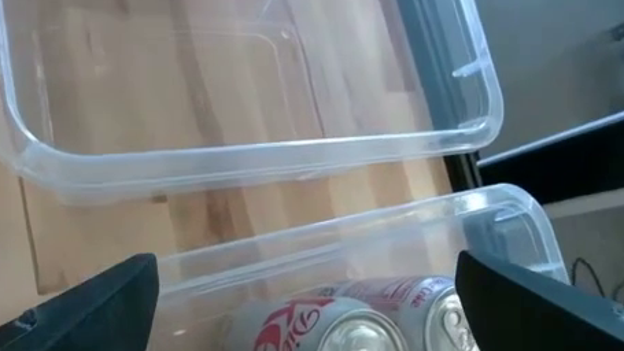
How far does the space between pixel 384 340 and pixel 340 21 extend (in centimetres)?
31.1

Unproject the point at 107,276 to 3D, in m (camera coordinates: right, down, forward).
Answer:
(-0.042, 0.021, 0.087)

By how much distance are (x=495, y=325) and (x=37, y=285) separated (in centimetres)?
25.5

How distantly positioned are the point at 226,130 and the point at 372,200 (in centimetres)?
13.9

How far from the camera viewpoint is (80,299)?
0.247 ft

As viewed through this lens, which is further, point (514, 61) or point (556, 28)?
point (556, 28)

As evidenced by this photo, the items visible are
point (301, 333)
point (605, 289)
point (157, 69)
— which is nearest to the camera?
point (301, 333)

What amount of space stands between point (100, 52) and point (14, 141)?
192 mm

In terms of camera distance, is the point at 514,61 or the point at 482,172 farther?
the point at 514,61

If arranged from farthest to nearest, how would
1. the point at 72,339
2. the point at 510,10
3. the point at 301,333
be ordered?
the point at 510,10
the point at 301,333
the point at 72,339

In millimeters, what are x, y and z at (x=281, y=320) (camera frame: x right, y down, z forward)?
(-16, 73, 222)

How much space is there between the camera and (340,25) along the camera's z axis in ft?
1.405

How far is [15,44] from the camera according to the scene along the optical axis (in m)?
0.278

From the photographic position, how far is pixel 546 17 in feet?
7.515

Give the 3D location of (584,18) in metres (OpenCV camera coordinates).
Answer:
(1.408, -0.810, 2.469)

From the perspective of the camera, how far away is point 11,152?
0.445 feet

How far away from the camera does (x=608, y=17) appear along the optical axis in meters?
2.600

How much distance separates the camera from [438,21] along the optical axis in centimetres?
29.6

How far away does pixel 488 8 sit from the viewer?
2067mm

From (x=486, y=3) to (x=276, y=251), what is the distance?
6.796ft

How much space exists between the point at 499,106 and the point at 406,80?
19.6cm

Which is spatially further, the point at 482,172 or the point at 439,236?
the point at 482,172

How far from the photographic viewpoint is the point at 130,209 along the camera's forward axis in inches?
11.30
